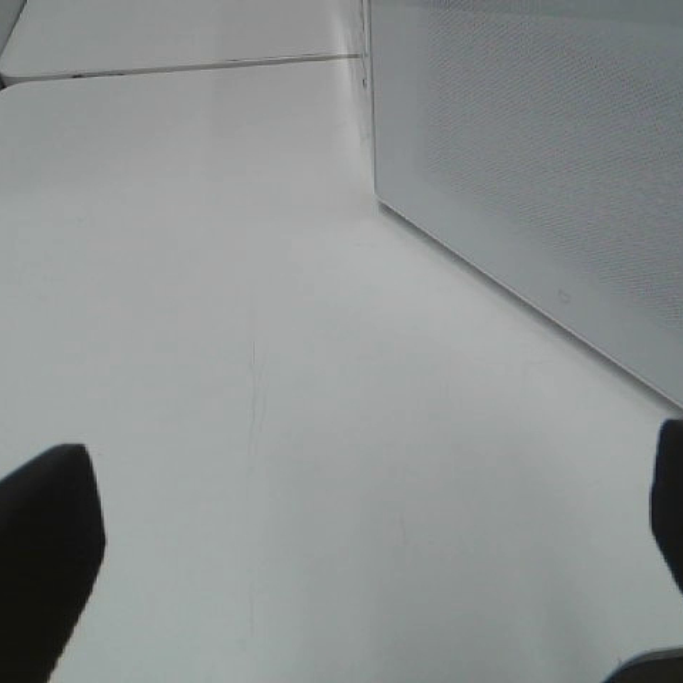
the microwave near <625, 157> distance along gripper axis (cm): 24.7
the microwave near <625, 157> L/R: right
